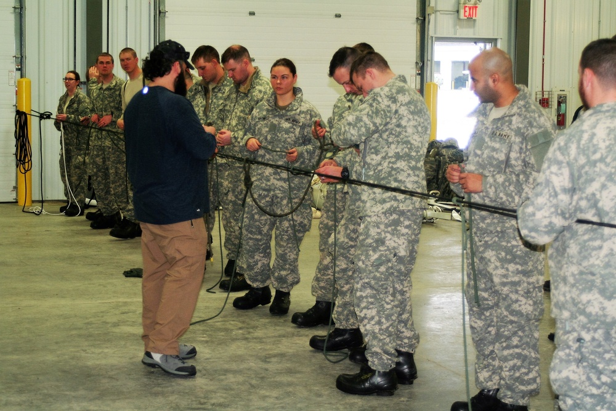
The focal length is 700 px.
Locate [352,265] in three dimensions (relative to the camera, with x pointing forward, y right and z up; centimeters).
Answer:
(431, 27, -37)

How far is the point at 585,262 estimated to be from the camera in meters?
2.28

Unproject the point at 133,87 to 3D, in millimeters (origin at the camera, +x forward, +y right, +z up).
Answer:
(7605, -1889, 1284)

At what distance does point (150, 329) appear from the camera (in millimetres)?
4004

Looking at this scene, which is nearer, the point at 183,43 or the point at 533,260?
the point at 533,260

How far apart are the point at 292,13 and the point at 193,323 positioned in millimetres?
8156

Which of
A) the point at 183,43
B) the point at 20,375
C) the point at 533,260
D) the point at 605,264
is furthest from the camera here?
the point at 183,43

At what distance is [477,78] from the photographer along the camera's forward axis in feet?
10.6

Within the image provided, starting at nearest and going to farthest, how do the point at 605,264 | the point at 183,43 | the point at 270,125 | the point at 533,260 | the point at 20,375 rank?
the point at 605,264 → the point at 533,260 → the point at 20,375 → the point at 270,125 → the point at 183,43

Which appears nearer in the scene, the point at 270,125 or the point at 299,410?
the point at 299,410

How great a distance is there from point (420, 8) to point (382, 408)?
32.6 ft

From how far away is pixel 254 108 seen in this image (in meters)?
5.38

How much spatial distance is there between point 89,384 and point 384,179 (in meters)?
1.88

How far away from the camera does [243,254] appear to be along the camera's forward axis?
18.9 ft

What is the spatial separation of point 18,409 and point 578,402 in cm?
254

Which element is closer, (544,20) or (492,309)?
(492,309)

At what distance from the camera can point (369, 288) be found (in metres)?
3.50

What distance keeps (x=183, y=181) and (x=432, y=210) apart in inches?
274

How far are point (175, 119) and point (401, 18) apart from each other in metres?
9.27

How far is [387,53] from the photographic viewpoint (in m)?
12.1

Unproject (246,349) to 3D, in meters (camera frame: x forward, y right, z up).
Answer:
(4.32, -0.38, -0.89)

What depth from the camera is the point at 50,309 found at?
5.18m

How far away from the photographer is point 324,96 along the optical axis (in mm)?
12086
